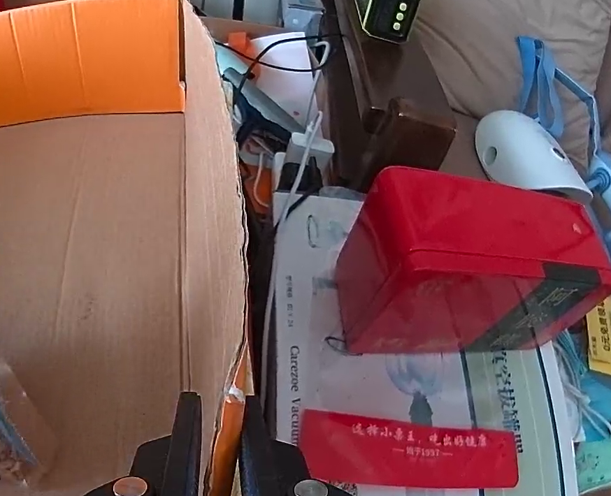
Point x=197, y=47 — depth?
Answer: 21.1 cm
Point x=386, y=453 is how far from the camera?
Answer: 25.6 cm
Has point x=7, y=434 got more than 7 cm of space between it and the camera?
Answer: yes
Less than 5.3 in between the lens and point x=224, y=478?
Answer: yes
